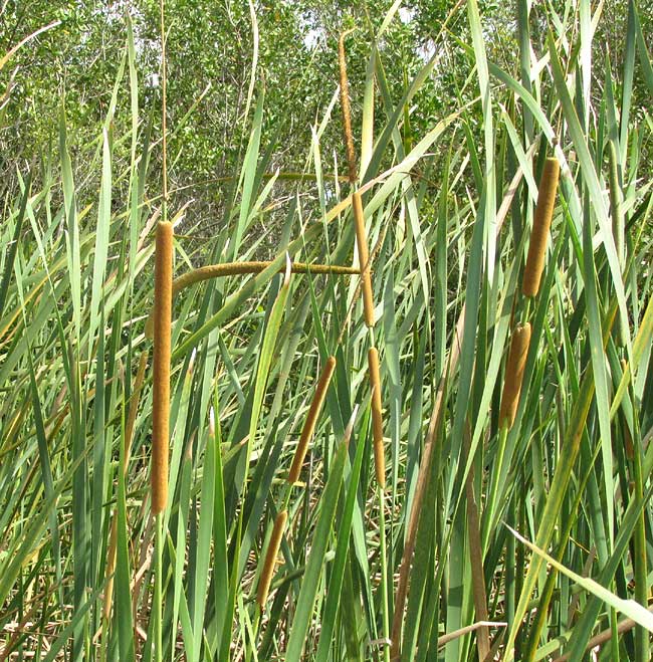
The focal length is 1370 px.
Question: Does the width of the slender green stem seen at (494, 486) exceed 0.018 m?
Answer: no

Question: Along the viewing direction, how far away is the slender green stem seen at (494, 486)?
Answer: 50.9 in

